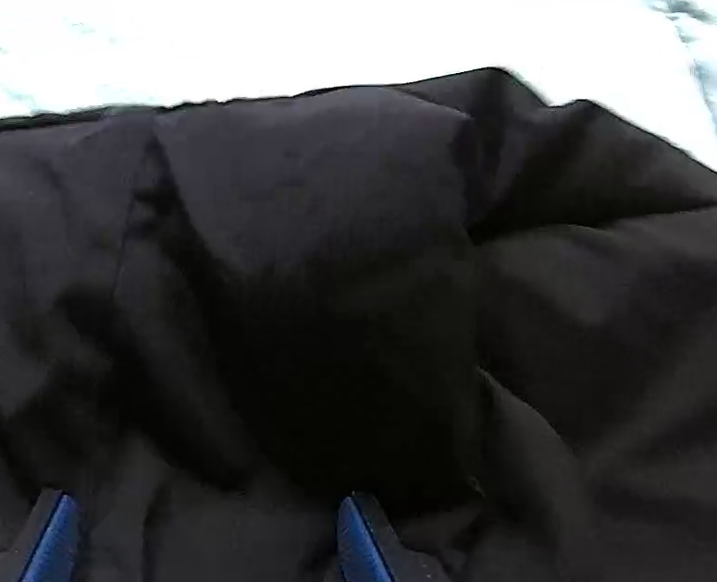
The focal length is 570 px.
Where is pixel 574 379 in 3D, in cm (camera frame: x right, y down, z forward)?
(5.1, 1.9, 12.6)

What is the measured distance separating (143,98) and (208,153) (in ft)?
0.406

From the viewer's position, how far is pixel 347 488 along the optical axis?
11.5 cm

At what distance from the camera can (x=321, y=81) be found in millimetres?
207

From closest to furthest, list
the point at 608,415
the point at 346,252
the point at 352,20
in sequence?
the point at 346,252, the point at 608,415, the point at 352,20

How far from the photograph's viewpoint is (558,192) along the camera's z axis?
0.145m

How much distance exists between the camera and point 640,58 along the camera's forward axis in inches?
8.44

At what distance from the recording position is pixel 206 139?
0.111 metres

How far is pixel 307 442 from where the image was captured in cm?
11.1

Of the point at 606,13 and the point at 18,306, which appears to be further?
the point at 606,13

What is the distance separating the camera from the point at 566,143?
14.5cm

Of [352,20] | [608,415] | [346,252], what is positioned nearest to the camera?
[346,252]

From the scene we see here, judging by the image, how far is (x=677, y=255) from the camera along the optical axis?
130 mm

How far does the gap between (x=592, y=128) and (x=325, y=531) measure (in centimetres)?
12.7

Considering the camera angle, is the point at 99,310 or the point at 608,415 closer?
the point at 99,310

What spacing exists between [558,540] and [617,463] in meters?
0.027

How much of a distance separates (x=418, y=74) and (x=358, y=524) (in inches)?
6.55

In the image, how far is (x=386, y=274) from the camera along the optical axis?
101mm

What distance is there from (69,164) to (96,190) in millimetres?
12

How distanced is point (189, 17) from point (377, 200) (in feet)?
0.591

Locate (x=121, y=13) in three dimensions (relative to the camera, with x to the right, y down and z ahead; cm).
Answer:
(-10.3, -13.7, 23.2)

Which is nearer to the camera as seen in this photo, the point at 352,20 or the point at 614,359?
the point at 614,359

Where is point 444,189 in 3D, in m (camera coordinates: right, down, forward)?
(0.017, -0.019, 0.105)
